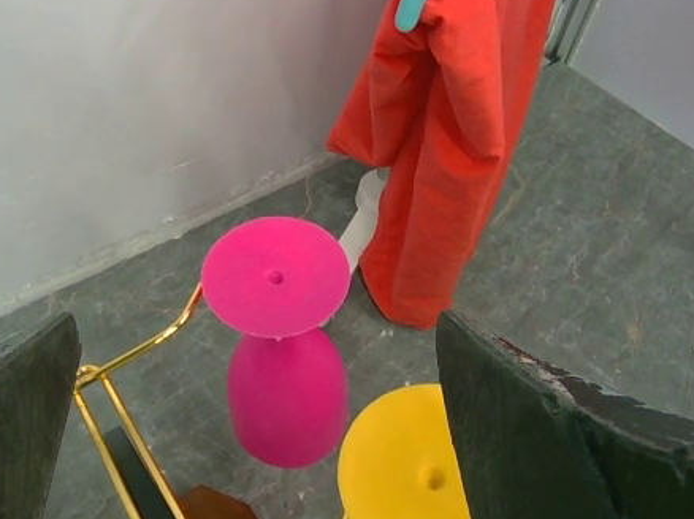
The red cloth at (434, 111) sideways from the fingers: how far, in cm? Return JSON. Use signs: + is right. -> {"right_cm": 11.3}
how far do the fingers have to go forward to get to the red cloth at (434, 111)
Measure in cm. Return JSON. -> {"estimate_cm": 23.2}
